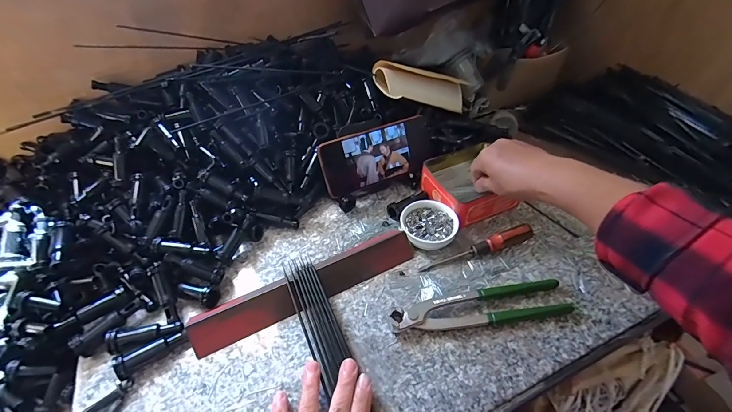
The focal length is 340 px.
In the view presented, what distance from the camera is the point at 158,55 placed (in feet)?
1.74

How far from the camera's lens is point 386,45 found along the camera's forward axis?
2.198 feet

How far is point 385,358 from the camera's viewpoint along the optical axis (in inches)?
13.45

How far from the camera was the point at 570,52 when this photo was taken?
2.641ft

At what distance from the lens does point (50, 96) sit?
0.51 metres

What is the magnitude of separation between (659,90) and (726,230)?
48.7 cm

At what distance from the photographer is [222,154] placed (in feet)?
1.58

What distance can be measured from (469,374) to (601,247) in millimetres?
178

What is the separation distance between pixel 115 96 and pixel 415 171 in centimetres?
48.7

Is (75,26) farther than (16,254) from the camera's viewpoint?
Yes

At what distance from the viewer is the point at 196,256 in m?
0.40

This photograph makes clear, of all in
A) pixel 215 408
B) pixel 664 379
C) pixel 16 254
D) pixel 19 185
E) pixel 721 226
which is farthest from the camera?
pixel 664 379

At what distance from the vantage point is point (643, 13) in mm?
676

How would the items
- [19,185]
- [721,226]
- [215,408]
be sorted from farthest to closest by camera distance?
[19,185]
[215,408]
[721,226]

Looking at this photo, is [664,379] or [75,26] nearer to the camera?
[75,26]

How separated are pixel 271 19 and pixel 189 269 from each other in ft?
1.41

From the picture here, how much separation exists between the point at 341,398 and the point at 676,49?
88.7 cm

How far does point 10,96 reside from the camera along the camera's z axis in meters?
0.49

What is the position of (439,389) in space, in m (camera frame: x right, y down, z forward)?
(0.070, 0.174, 0.321)

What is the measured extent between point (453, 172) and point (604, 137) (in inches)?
11.90

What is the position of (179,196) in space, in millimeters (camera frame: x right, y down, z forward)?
(-241, -13, 437)

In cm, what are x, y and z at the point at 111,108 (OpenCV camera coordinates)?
(-41.1, -15.6, 54.5)
